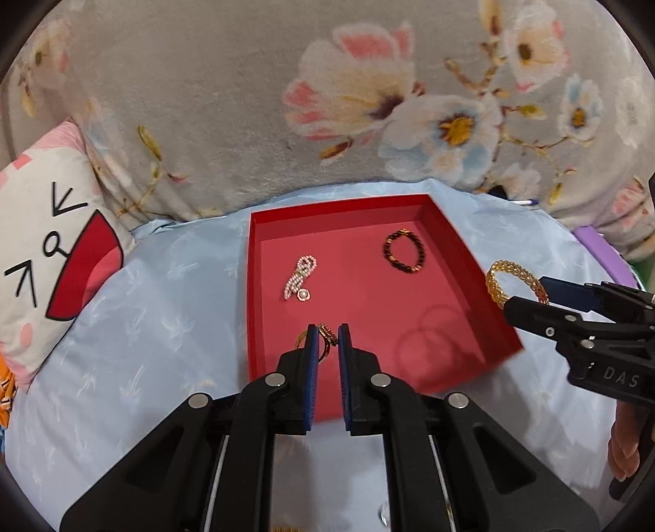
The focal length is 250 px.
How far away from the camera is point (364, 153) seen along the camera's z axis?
14.32 inches

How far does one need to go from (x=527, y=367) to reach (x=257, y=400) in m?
0.294

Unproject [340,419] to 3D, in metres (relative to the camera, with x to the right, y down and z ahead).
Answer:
(0.011, 0.132, 0.188)

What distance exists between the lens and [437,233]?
315 mm

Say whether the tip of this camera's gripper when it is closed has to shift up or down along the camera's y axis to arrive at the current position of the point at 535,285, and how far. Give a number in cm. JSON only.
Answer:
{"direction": "up", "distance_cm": 1.9}

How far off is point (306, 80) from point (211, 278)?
28.4cm

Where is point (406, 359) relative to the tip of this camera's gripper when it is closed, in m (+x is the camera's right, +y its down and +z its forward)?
(0.078, 0.057, 0.096)

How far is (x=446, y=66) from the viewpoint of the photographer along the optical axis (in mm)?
234

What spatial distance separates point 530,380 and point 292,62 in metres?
0.468

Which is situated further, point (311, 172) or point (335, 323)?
point (311, 172)

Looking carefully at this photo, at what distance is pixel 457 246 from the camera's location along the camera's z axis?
27.5 cm

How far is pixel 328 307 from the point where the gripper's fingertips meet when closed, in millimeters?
137

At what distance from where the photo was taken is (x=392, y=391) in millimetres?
68

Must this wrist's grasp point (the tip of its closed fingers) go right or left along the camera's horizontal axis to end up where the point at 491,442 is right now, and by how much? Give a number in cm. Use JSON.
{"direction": "right", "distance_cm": 4.3}

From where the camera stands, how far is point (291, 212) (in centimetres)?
31.1

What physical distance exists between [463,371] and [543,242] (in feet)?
0.995

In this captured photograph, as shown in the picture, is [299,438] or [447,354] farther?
[447,354]

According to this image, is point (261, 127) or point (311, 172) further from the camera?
point (311, 172)

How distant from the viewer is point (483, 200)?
0.402 metres

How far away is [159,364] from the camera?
217 mm

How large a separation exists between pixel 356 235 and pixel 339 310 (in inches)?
4.67

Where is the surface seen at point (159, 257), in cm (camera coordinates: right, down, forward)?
(-24.9, -1.2, 31.1)

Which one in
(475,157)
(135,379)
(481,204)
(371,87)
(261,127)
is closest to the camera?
(135,379)

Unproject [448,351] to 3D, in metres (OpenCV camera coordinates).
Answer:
(0.125, 0.089, 0.229)

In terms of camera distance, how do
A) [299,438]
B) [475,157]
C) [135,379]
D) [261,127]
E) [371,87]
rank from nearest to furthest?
1. [299,438]
2. [135,379]
3. [371,87]
4. [261,127]
5. [475,157]

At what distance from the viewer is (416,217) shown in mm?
352

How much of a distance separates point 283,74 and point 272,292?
0.898 feet
